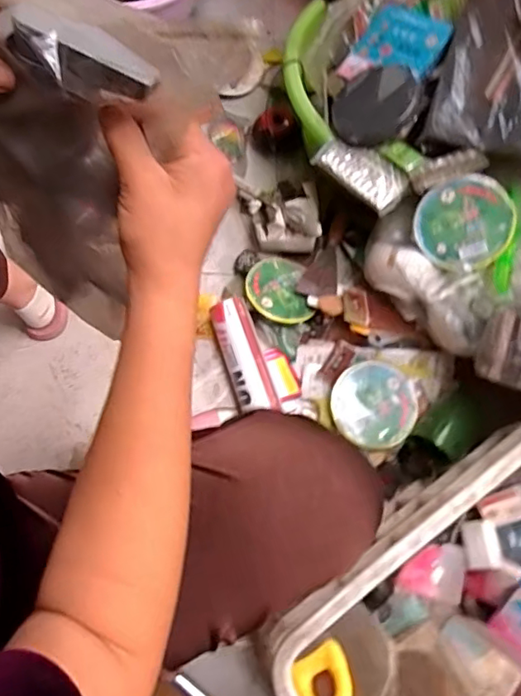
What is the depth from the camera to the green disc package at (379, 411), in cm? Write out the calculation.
Edges: (374, 360), (374, 452)
Actual size parallel to the image plane: about 15.2 cm
Size in the image = 452 - 360 = 92 px
Focal length: about 540 px
Depth = focal length * actual size / size in the image = 540 * 15.2 / 92 = 89.2 cm
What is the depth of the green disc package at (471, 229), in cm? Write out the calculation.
Edges: (412, 221), (517, 221)
Actual size parallel to the image plane: about 16.1 cm
Size in the image = 517 - 412 = 105 px
Depth = focal length * actual size / size in the image = 540 * 16.1 / 105 = 82.8 cm
